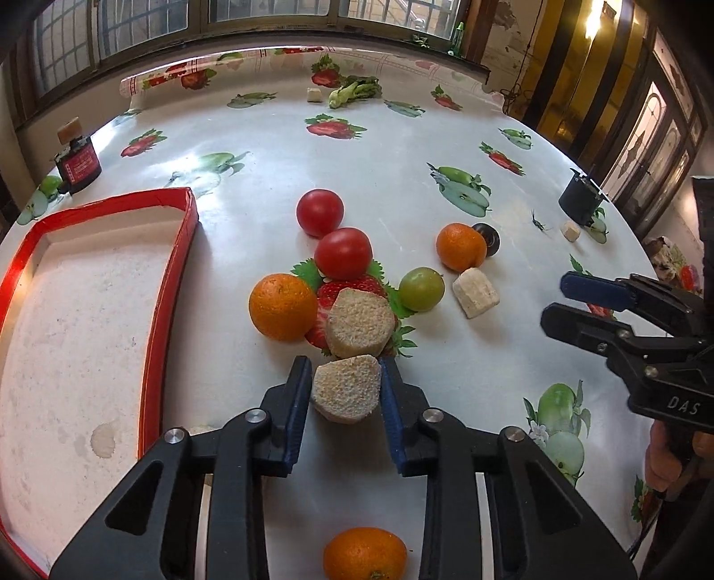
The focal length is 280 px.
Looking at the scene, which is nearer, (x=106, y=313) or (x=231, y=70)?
(x=106, y=313)

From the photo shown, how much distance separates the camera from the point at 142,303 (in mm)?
140

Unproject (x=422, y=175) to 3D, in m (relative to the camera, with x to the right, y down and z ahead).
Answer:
(0.082, -0.121, 0.258)

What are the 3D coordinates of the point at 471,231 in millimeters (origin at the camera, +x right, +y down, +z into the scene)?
(87, -41, 170)

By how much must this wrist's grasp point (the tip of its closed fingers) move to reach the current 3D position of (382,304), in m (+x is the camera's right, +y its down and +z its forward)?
(0.020, -0.029, 0.002)

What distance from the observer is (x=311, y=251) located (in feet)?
0.592

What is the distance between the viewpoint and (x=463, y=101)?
19.40 inches

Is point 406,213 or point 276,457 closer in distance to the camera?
point 276,457

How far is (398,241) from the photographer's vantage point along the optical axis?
0.196 m

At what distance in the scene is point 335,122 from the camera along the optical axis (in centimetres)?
31.3

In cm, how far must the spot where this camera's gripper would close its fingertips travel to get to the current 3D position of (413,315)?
5.7

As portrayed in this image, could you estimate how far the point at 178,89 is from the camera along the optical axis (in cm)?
35.6

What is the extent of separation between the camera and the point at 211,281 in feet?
0.519

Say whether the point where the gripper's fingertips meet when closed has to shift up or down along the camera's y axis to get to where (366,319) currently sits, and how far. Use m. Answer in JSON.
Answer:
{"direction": "up", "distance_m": 0.022}

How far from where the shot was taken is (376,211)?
0.697 ft

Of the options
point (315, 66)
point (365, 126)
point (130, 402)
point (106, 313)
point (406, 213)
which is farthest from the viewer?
point (315, 66)

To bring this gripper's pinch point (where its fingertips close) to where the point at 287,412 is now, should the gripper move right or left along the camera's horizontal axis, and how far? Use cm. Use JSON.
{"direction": "left", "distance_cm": 1.8}

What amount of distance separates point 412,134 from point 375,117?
0.066 meters

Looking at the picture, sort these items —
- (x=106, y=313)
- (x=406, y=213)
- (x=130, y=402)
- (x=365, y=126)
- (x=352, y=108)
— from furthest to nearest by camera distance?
(x=352, y=108) > (x=365, y=126) > (x=406, y=213) > (x=106, y=313) > (x=130, y=402)

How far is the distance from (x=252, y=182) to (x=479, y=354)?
0.726 feet

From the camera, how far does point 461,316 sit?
0.166 m

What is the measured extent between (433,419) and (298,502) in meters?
0.078

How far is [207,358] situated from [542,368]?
21.3 centimetres

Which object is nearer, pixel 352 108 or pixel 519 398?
pixel 519 398

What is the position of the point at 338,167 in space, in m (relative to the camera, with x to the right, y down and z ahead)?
(-0.004, -0.120, 0.245)

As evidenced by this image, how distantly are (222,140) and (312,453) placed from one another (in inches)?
12.67

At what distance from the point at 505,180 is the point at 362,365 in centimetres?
33.2
